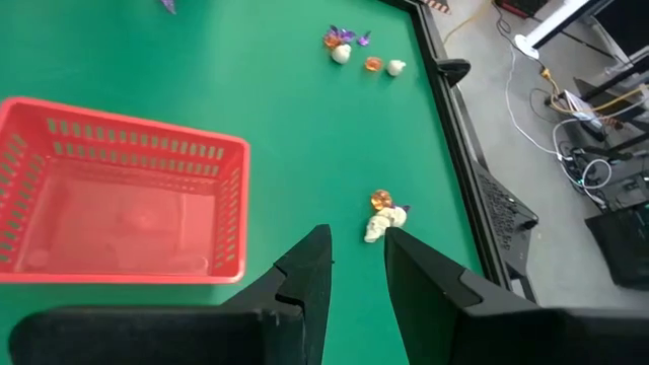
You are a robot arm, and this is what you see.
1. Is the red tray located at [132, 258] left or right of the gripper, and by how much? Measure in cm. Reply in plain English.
Just about 16.0 cm to the left.
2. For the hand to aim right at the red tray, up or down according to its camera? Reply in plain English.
The gripper should go down.
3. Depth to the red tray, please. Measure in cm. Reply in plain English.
Depth: 24.6 cm.
